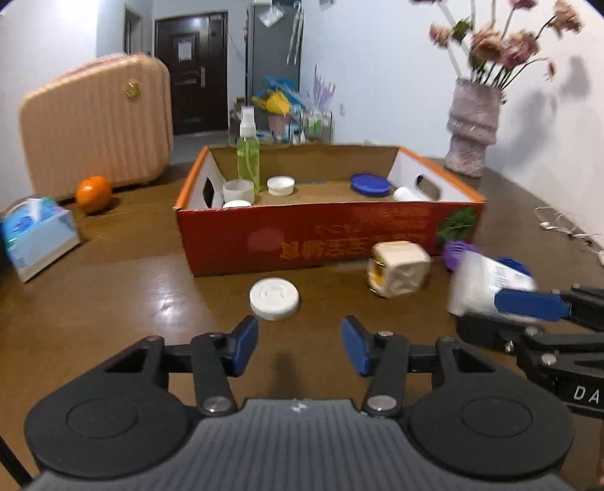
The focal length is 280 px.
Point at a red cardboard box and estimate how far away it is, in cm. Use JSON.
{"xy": [321, 242], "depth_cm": 25.8}
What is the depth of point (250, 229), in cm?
23.6
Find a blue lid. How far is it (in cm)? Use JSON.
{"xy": [370, 184], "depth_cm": 43.1}
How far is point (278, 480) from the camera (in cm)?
3.8
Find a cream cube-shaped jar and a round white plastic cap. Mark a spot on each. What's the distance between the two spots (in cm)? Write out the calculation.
Cream cube-shaped jar: pixel (398, 268), depth: about 22.7 cm
Round white plastic cap: pixel (275, 298), depth: about 22.7 cm
Difference in the image plane: about 10.6 cm
Depth difference = 22.7 - 22.7 = 0.0 cm
Distance = sqrt(difference in the image plane^2 + depth difference^2) = sqrt(10.6^2 + 0.0^2) = 10.6 cm
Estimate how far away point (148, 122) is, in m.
0.377
